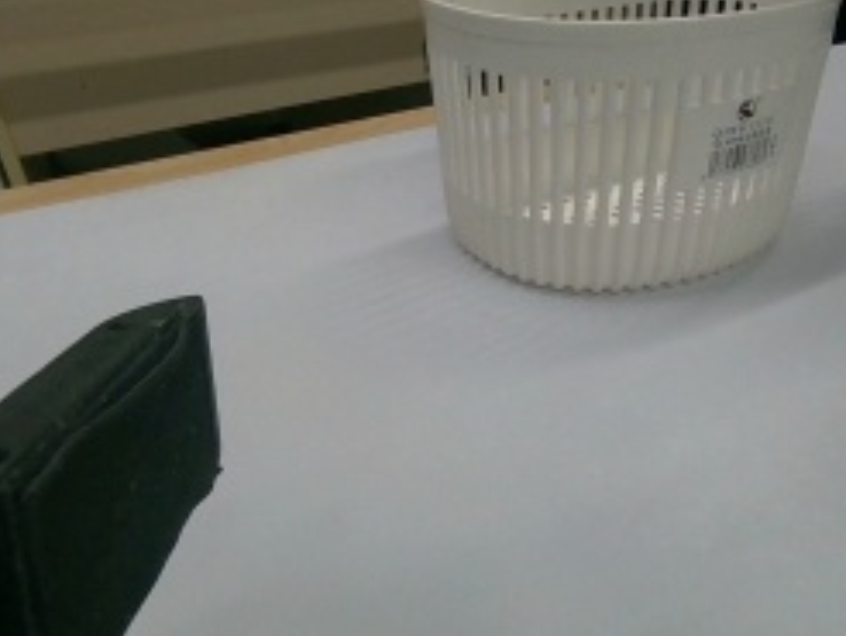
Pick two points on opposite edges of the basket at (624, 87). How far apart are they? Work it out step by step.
True size ≈ 14.7 cm
Opposite edges: (429, 49), (800, 164)
Size in the image = √((800 − 429)² + (164 − 49)²) = 388 px
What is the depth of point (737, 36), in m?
0.233
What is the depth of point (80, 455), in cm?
6.4
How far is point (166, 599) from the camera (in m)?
0.175
